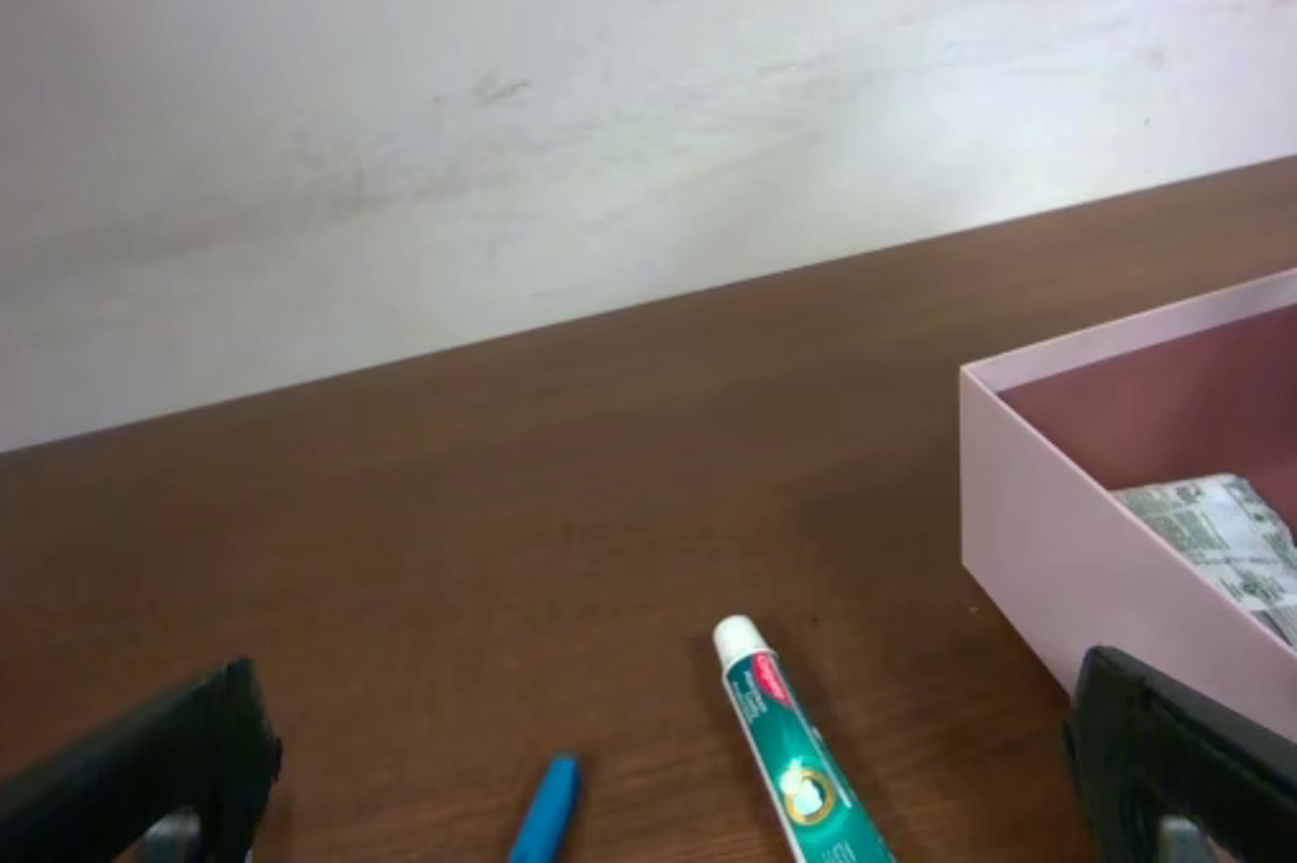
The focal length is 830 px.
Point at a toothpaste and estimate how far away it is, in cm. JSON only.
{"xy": [823, 820], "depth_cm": 23.5}
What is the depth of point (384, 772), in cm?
30.0
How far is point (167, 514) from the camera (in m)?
0.488
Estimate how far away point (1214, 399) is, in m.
0.315
